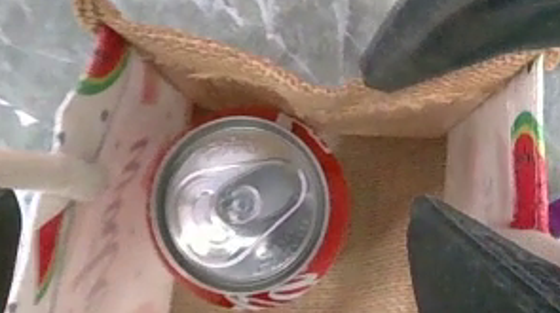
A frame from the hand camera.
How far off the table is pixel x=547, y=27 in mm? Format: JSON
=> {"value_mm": 202}
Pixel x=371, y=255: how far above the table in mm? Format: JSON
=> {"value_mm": 0}
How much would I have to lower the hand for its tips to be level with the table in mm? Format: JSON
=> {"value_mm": 191}
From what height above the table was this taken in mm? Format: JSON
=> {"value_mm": 340}
